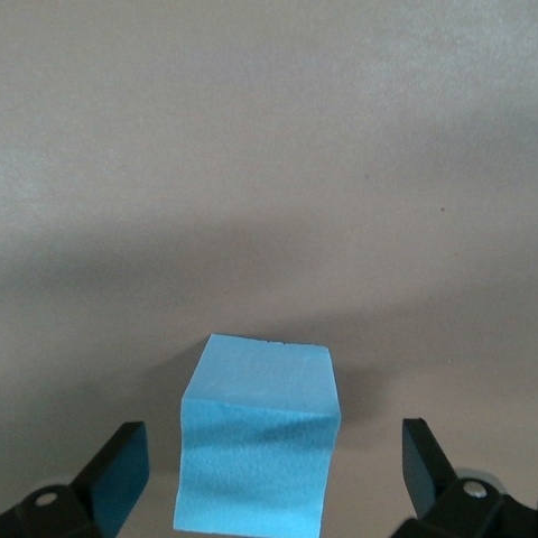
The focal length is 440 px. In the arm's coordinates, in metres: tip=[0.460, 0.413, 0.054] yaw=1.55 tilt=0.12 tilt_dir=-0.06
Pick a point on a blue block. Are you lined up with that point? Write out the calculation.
Blue block: at (260, 402)
Spot straight below the gripper: (275, 428)
Gap right in the picture: about -0.005 m
Gap up in the picture: about 0.014 m
Picture right, in the arm's axes = (cos(yaw), sin(yaw)) = (cos(1.55), sin(1.55)) = (0.021, 1.000)
Picture up, in the arm's axes = (-sin(yaw), cos(yaw)) = (-1.000, 0.021)
Move = gap right * picture right + gap up * picture up = -0.005 * (0.021, 1.000) + 0.014 * (-1.000, 0.021) = (-0.014, -0.005) m
New position = tip + move = (0.460, 0.413) + (-0.014, -0.005) = (0.446, 0.408) m
Length of the move = sqrt((-0.014)^2 + (-0.005)^2) = 0.015 m
Lined up (within 0.02 m)? 0.015 < 0.02, so yes
